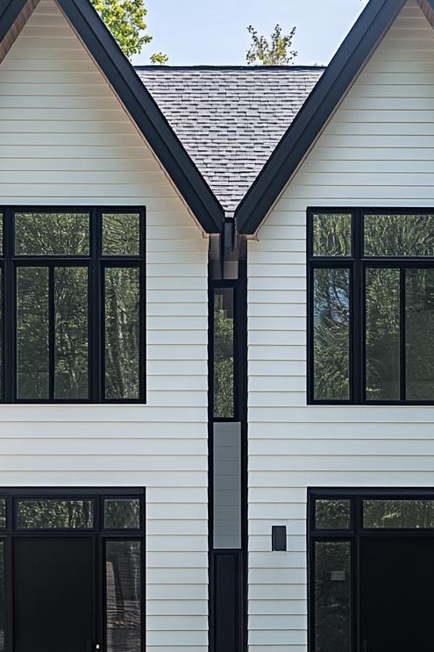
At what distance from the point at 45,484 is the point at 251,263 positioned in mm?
3409

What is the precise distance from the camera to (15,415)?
11.7 m

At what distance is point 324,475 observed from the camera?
11.7m

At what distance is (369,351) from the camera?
1188 centimetres

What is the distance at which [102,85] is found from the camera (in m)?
12.1

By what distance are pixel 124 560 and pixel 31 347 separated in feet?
8.62

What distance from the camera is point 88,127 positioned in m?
12.0

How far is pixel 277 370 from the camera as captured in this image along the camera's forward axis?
11768 millimetres

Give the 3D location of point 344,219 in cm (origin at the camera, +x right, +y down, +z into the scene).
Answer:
(147, -122, 1203)

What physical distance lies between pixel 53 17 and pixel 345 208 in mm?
3962

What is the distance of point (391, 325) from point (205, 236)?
2.35m

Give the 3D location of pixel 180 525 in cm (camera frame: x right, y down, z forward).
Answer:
(-41, 223, 1156)

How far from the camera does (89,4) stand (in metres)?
11.7

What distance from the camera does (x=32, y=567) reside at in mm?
11537

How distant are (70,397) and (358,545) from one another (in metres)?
3.66

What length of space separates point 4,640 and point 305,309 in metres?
5.01

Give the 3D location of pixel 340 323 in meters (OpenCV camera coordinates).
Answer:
(1.42, -0.03, 11.91)

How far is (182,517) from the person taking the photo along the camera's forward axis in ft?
38.0
